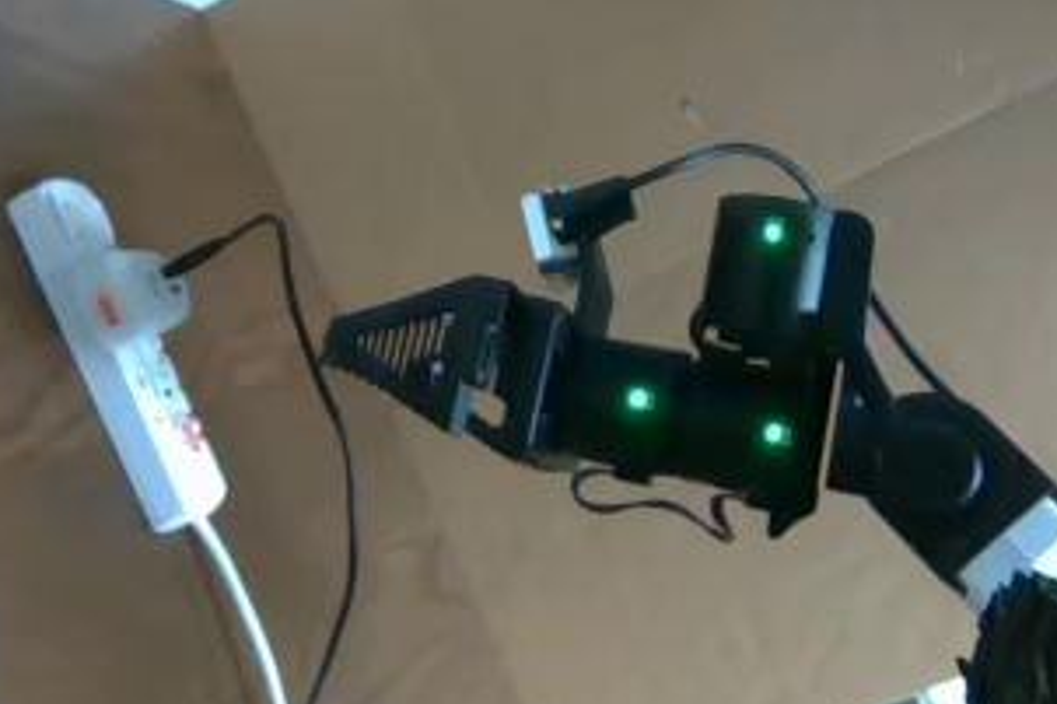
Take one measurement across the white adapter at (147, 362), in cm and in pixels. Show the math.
Physical span ≈ 20.3 cm
Edges: (63, 180), (213, 505)
Apparent span = √((213 - 63)² + (505 - 180)²) = 358 px
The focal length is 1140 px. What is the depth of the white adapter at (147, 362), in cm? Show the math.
Depth = focal length · physical span / apparent span = 1140 · 20.3 / 358 = 64.6 cm
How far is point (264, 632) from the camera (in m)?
0.685
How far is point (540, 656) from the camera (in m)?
1.020
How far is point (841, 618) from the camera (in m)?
0.949
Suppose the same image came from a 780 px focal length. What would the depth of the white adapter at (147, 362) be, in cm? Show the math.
Depth = focal length · physical span / apparent span = 780 · 20.3 / 358 = 44.2 cm
